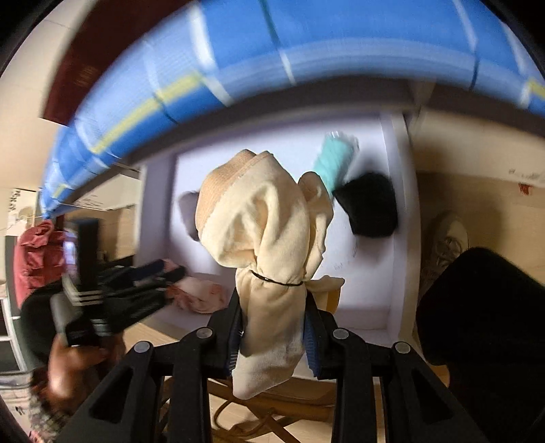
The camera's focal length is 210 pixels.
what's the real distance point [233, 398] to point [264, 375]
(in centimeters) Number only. 26.2
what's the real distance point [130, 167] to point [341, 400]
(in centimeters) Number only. 52.2
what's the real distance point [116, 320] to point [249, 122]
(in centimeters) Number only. 29.4
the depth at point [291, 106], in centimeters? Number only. 24.9
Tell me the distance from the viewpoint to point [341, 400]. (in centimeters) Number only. 4.7
